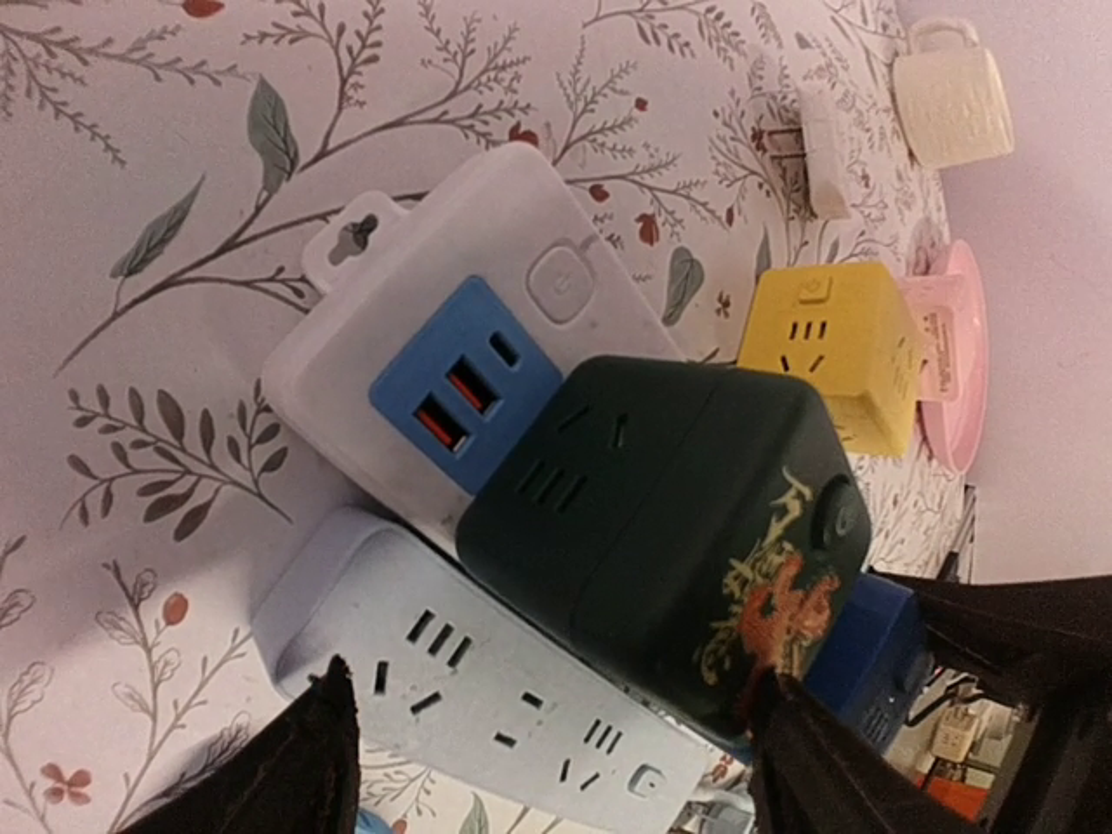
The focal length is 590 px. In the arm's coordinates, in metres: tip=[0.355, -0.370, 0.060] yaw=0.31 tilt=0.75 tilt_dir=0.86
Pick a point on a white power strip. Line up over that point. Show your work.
White power strip: pixel (496, 285)
Where the gripper would land: (449, 634)
Gap right in the image ≈ 0.011 m
Gap up in the image ≈ 0.075 m
Image right, in the arm's axes = (cos(yaw), sin(yaw)) = (cos(0.31), sin(0.31)) = (0.952, 0.305)
Image up, in the arm's axes = (-sin(yaw), cos(yaw)) = (-0.305, 0.952)
Move = gap right × image right + gap up × image up = 0.011 × (0.952, 0.305) + 0.075 × (-0.305, 0.952) = (-0.012, 0.075) m
Goal = tip + move = (0.355, -0.370) + (-0.012, 0.075) = (0.343, -0.295) m
Length of the move = √((-0.012)² + 0.075²) = 0.076 m
Lined up to begin with (within 0.02 m)? 0.076 ≥ 0.02, so no
